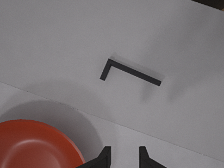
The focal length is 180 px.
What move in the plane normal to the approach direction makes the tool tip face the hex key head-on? 0.00 m right and 0.08 m up
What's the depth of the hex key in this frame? 0.24 m
